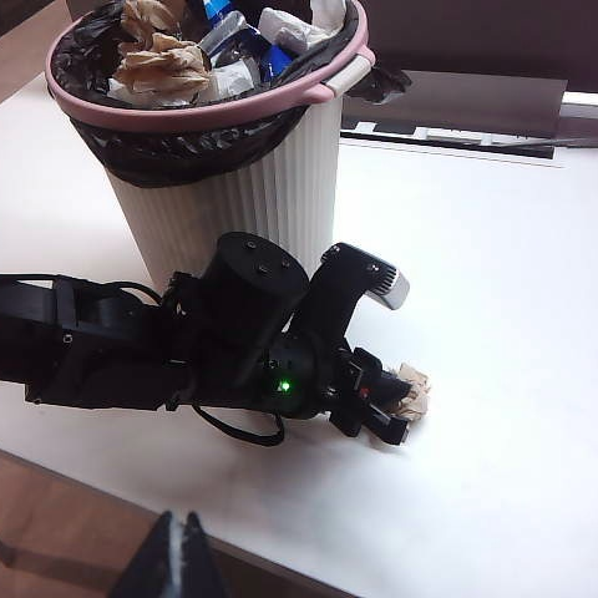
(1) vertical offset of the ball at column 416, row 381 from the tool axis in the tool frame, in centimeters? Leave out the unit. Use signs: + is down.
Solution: 23
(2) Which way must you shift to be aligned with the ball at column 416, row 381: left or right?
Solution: right
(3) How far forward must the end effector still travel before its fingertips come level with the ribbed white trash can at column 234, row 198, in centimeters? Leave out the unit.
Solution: 34
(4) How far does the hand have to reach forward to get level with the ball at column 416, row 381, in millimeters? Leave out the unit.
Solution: 314
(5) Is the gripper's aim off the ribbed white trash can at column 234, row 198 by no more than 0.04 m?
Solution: No.
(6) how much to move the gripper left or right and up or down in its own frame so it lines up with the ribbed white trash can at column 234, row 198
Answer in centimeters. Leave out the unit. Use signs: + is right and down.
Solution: (1, 8)
